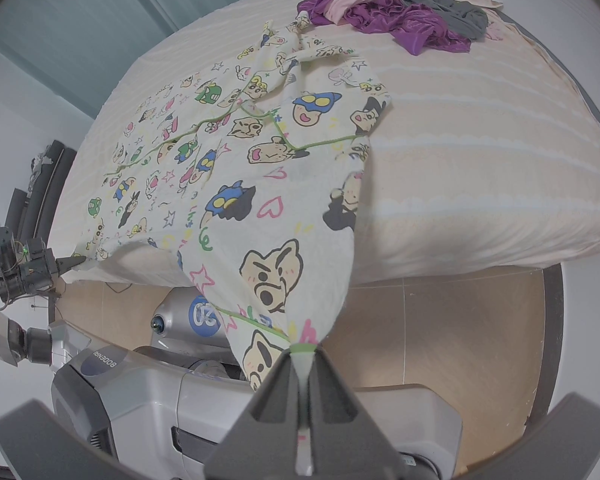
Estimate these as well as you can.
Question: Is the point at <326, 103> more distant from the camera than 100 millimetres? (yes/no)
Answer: yes

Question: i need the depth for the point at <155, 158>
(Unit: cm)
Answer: Depth: 28.1 centimetres.

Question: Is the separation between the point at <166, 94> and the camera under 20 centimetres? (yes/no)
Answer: no

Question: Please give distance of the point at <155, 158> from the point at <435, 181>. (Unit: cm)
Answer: About 41.7 centimetres.

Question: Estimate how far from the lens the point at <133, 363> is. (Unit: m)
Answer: Around 0.160 metres.

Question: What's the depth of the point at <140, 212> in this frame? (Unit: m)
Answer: 0.252 metres, roughly.

